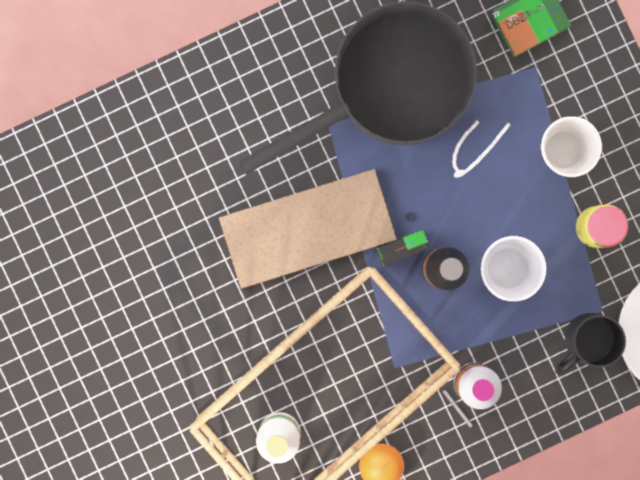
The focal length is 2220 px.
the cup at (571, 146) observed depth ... 3.22 m
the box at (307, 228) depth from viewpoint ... 3.19 m
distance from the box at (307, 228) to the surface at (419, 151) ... 0.20 m
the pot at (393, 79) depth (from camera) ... 3.22 m
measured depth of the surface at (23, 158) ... 3.23 m
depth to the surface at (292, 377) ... 3.23 m
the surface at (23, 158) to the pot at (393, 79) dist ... 0.55 m
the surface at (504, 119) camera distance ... 3.23 m
